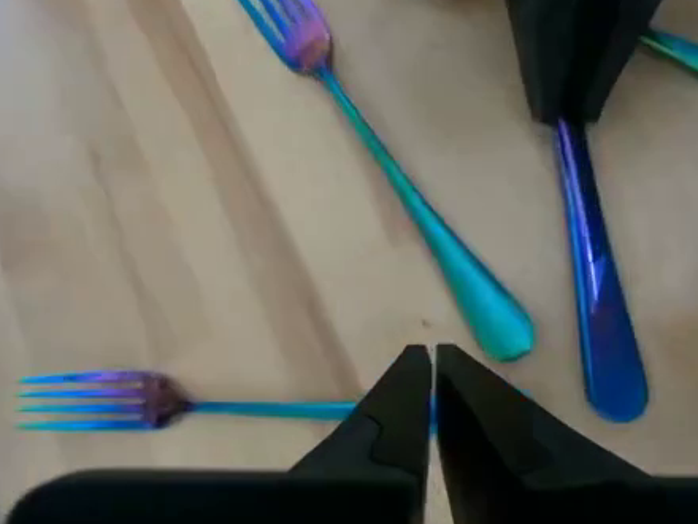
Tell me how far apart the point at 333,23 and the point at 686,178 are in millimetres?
145

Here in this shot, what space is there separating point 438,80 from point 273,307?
0.353 ft

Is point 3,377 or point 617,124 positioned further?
point 3,377

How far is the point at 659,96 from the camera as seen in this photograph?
0.165 metres

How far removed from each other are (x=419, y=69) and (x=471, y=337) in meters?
0.103

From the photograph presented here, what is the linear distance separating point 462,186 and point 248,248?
0.292ft

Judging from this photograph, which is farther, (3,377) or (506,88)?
(3,377)

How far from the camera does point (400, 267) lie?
189mm

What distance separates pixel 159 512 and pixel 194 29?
241 mm

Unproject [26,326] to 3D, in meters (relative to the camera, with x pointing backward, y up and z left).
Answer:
(-0.249, -0.030, 0.150)

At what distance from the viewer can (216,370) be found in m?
0.210

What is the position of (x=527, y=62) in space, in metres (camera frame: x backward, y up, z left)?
(-0.157, 0.062, -0.055)

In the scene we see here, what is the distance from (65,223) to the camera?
248 millimetres

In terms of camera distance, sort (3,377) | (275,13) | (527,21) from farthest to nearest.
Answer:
(3,377) → (275,13) → (527,21)

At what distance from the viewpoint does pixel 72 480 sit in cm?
3.6

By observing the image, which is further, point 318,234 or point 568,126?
point 318,234

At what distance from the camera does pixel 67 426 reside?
231 mm

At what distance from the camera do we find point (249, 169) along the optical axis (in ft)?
0.712

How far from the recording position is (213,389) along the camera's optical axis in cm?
20.9

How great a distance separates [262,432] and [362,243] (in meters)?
0.082

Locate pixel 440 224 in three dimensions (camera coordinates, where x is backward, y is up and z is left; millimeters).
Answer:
(-183, 13, -33)

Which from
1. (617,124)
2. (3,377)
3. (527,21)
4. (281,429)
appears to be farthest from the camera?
(3,377)

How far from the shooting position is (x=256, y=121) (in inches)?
8.61
